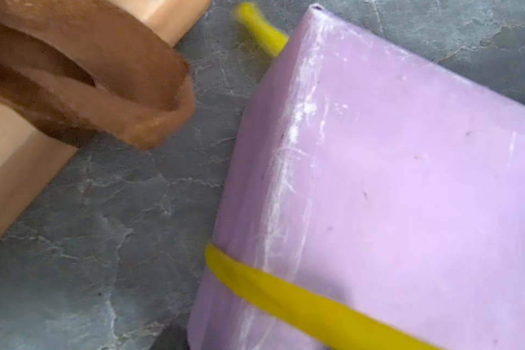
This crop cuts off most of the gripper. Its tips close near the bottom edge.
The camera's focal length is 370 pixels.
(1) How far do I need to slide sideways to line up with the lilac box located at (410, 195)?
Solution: 4.1cm right
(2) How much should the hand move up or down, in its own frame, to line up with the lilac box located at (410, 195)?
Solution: 3.0cm up
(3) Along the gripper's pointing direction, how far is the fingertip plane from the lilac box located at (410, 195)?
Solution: 2.1cm
